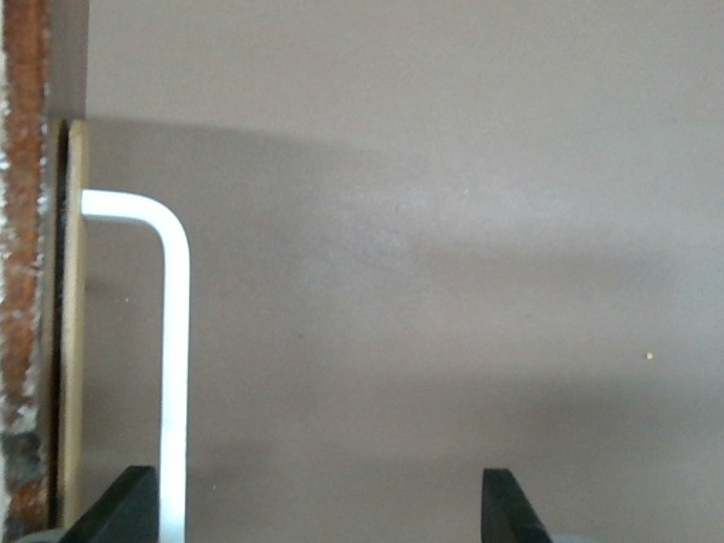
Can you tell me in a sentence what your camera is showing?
A white, bent handle sticks out from a thin, light brown panel on the left, beside a plain grey-brown surface, with two dark gripper fingertips at the bottom edge.
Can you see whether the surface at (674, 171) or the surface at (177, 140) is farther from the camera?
the surface at (674, 171)
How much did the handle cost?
I can't tell the handle's price from this photo.
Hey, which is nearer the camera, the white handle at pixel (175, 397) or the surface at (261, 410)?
the white handle at pixel (175, 397)
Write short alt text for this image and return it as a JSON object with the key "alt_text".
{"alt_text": "A white curved handle on a thin light brown panel, against a plain grey-brown surface, seen from a robot gripper."}
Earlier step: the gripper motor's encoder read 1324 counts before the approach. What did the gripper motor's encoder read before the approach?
It read 1324 counts.
